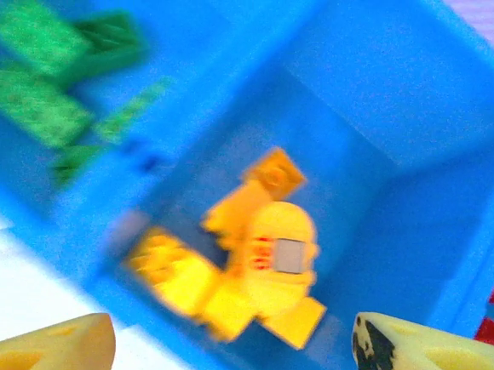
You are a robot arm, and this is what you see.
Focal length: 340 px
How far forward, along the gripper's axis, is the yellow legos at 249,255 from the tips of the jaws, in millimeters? 83 mm
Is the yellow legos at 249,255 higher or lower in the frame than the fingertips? higher
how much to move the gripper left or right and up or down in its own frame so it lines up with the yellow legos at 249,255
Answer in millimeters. right 10 mm; down 32 mm
